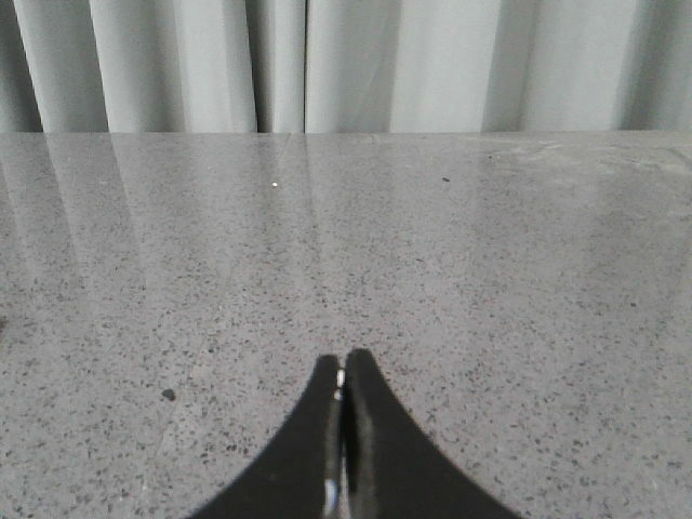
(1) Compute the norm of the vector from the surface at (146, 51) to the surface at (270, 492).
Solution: The segment joining the surface at (146, 51) and the surface at (270, 492) has a length of 69.2 cm.
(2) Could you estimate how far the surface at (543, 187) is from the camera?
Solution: The camera is separated from the surface at (543, 187) by 48.5 cm.
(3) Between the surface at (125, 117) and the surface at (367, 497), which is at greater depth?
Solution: Of the surface at (125, 117) and the surface at (367, 497), the one with the larger depth is the surface at (125, 117).
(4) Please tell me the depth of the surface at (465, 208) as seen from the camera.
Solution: The picture puts the surface at (465, 208) at a depth of 43.9 cm.
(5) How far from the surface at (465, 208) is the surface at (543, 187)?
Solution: A string stretched from the surface at (543, 187) to the surface at (465, 208) would measure 9.5 cm.
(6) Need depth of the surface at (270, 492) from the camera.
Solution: The depth at the surface at (270, 492) is 6.6 cm.
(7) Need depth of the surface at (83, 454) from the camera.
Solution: In this image, the depth of the surface at (83, 454) is roughly 20.7 cm.
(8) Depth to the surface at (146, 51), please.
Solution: The depth of the surface at (146, 51) is 65.9 cm.
